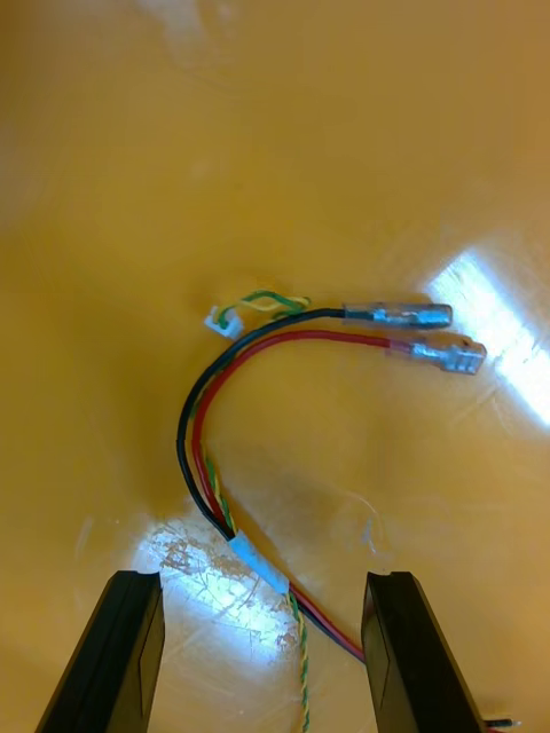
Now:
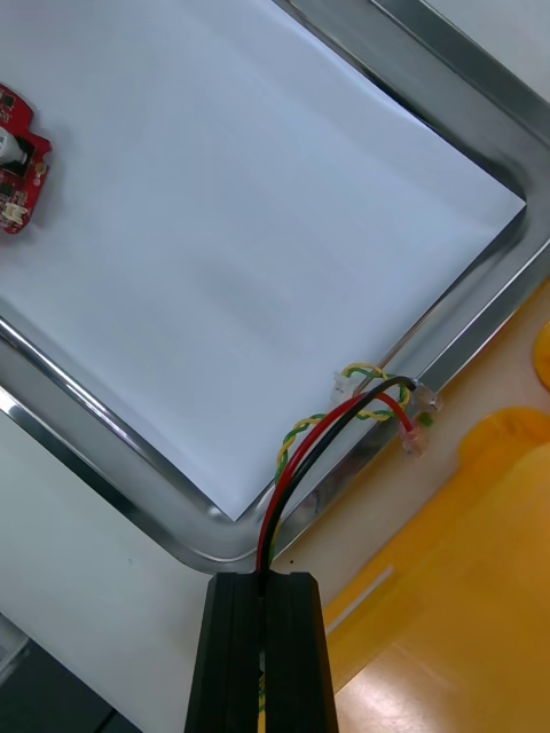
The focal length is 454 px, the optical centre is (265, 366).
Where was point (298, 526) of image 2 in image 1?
out of view
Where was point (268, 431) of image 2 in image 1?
out of view
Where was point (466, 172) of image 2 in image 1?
out of view
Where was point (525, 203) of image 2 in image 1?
out of view
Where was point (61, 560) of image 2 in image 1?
out of view
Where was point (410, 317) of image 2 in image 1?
out of view
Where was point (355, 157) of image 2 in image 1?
out of view
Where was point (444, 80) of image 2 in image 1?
out of view
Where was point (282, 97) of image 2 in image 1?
out of view
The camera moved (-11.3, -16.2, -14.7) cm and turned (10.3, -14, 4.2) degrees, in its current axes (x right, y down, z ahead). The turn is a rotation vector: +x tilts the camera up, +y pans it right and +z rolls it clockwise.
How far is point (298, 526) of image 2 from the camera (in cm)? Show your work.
In image 1: out of view, so can't triangulate
Estimated depth: about 21.8 cm
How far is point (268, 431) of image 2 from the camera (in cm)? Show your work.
In image 1: out of view, so can't triangulate
Estimated depth: about 24.0 cm
